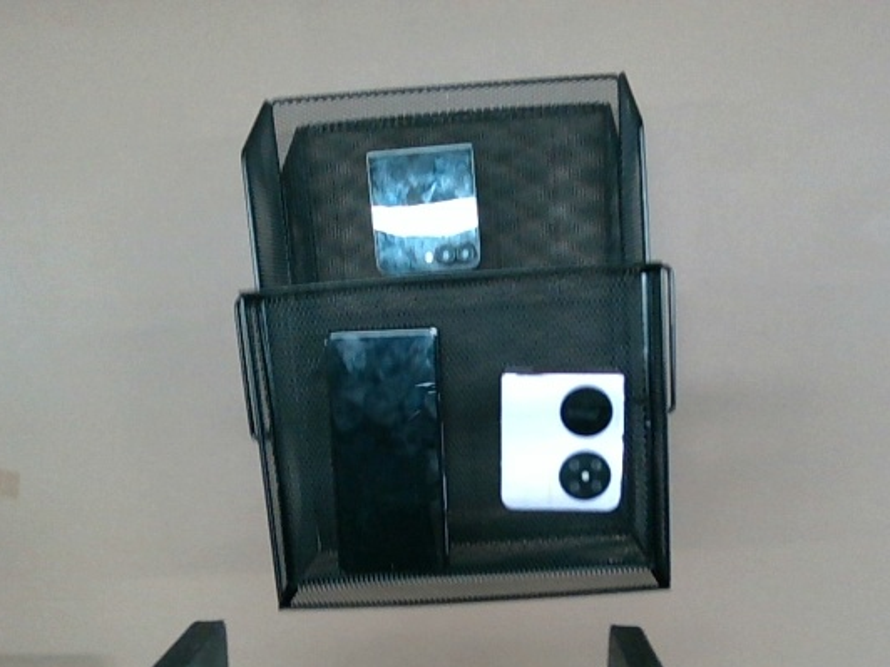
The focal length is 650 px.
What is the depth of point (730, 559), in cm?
55.2
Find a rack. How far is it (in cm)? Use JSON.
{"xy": [646, 351], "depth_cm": 40.7}
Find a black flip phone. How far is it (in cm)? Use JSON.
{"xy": [422, 209], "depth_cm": 45.1}
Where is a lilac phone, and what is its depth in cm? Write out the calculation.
Position in the image: (561, 440)
Opposite edges: (562, 373), (562, 510)
Size in pixels = 510 − 373 = 137 px
Real size ≈ 8.5 cm
Depth = focal length × real size / size in pixels = 650 × 8.5 / 137 = 40.3 cm
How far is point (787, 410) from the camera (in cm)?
53.3
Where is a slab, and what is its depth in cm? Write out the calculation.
Position in the image: (387, 447)
Opposite edges: (379, 332), (388, 572)
Size in pixels = √((388 − 379)² + (572 − 332)²) = 240 px
Real size ≈ 15.8 cm
Depth = focal length × real size / size in pixels = 650 × 15.8 / 240 = 42.8 cm
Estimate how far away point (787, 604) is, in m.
0.556
